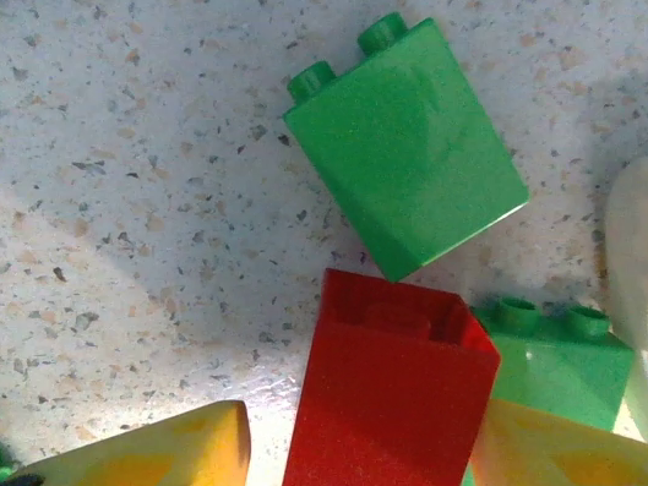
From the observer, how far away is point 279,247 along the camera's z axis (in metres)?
0.108

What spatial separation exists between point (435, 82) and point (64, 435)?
119mm

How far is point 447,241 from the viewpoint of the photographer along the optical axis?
0.296 ft

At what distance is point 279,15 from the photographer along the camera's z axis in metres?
0.097

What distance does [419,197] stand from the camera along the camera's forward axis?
0.089 metres

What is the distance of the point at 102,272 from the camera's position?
11.1cm

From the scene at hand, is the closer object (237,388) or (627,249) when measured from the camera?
(627,249)

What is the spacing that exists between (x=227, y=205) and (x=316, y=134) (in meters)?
0.029

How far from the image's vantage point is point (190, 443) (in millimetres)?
73

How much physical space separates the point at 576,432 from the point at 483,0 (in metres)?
0.082

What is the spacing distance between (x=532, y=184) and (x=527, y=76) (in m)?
0.023

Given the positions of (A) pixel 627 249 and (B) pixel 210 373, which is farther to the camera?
(B) pixel 210 373

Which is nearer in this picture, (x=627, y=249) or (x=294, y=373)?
(x=627, y=249)

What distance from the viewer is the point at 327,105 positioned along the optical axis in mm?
86

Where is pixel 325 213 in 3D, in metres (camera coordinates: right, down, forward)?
(0.000, -0.006, 0.105)

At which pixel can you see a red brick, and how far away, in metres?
(387, 408), 0.080 metres

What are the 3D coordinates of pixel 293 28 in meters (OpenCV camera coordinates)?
(-0.006, -0.043, 0.097)

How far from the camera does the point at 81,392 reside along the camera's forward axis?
0.118 meters
